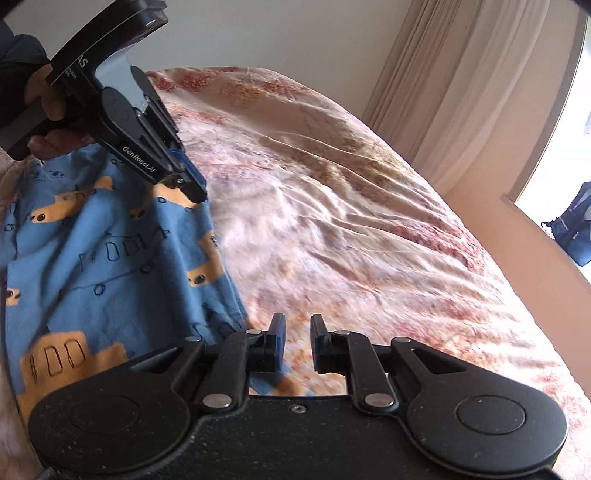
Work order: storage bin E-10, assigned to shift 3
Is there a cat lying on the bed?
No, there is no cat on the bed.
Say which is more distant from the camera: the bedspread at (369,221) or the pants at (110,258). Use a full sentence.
Of the bedspread at (369,221) and the pants at (110,258), the camera is farther from the bedspread.
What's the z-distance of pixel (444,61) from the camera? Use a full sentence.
Looking through the camera, pixel (444,61) is about 52.0 in away.
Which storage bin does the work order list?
The work order lists storage bin E-10.
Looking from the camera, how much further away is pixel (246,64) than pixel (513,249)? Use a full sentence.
The distance from the camera to pixel (246,64) exceeds that to pixel (513,249) by 14.3 in.
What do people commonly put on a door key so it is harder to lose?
A keyring or key fob
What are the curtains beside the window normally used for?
Blocking light and giving privacy
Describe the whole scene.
A black gripper is positioned in front of a bed covered in pale fabric with a reddish, blotchy pattern. On the left, a hand holds another black device over a piece of blue fabric printed with orange and dark vehicle shapes. Light curtains hang beside a bright window on the right, where something dark blue sits at the edge.
